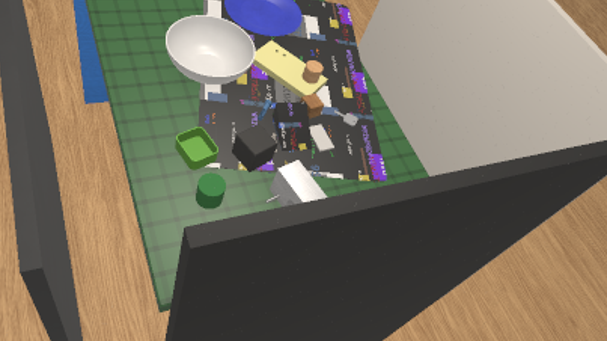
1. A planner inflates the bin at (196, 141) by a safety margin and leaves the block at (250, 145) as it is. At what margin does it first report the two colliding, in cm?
3.2
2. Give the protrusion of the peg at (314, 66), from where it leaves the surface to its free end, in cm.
3.4
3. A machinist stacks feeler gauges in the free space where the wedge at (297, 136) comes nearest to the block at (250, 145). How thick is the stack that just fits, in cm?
3.4
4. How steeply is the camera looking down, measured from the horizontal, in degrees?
51
